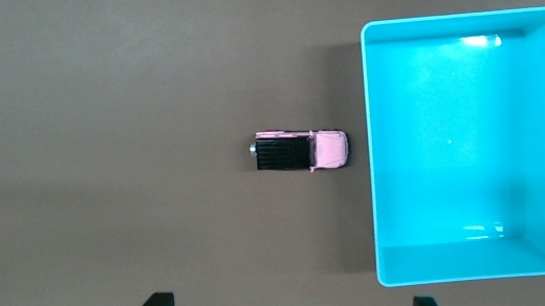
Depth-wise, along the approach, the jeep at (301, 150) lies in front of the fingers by 38.3 centimetres.
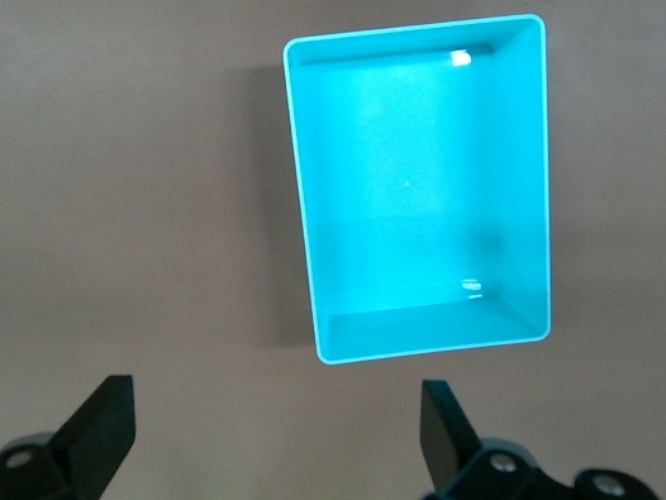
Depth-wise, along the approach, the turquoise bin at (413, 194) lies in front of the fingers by 41.2 centimetres.
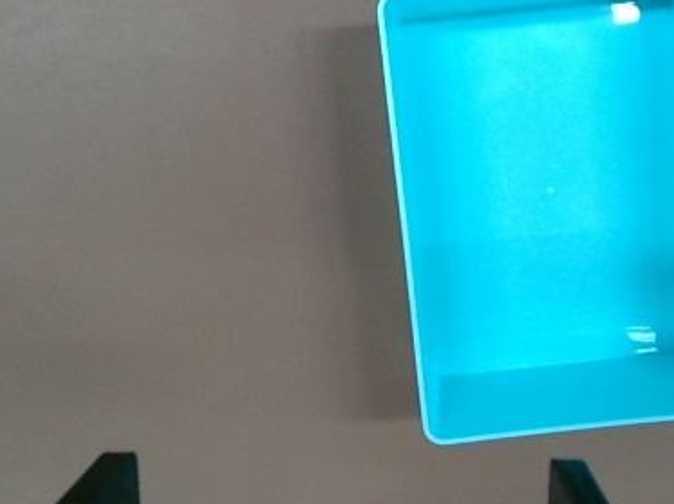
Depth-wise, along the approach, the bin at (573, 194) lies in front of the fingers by 41.4 centimetres.
